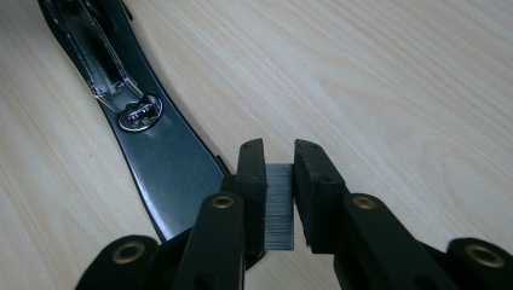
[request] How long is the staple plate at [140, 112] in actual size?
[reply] 1.1 inches.
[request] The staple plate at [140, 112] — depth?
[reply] 6.1 inches.
